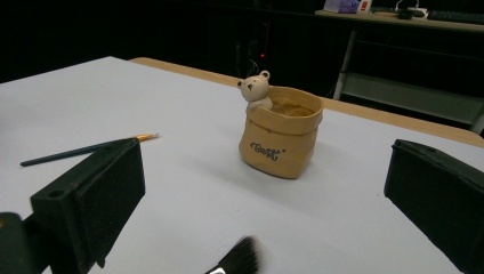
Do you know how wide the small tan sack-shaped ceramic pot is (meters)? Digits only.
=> 0.073
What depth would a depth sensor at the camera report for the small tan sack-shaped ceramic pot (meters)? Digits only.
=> 0.242
